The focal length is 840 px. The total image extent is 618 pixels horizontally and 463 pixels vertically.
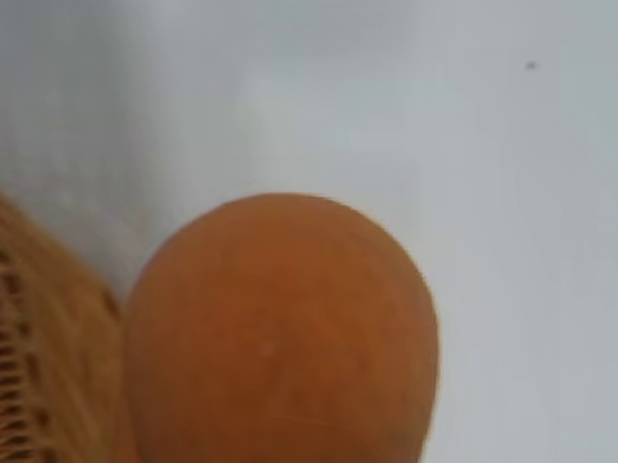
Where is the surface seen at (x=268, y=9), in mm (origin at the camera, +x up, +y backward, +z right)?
(70, -270, -13)

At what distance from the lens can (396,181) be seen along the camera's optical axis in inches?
10.33

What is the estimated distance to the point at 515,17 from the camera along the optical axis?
0.838ft

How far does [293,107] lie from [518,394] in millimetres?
112

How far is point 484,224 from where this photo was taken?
25.8 centimetres

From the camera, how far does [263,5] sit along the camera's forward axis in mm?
270

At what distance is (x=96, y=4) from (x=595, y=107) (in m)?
0.161

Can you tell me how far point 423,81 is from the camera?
26.1cm

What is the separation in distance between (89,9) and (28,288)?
0.124 m

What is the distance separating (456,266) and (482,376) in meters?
0.034

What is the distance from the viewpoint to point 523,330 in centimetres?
25.6

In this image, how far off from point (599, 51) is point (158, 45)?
0.442 ft

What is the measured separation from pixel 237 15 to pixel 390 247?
89 mm

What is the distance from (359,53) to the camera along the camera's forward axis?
26.4 cm

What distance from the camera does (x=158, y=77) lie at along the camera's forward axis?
0.277 meters

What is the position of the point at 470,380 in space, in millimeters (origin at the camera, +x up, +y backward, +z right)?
(-45, -259, 49)

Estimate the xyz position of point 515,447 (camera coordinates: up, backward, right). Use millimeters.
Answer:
(-65, -256, 62)

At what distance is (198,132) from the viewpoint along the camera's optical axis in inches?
10.82
